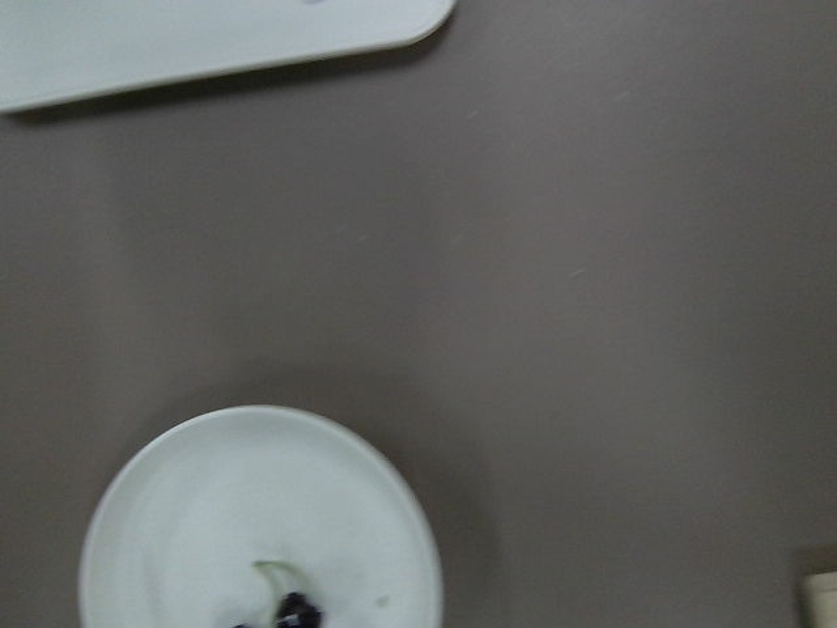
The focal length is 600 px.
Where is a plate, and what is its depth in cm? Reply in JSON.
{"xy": [170, 512], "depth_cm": 34.5}
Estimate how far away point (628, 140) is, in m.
0.322
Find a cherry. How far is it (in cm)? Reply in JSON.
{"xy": [294, 609], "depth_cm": 33.5}
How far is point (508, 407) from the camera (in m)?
0.329
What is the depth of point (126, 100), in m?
0.357
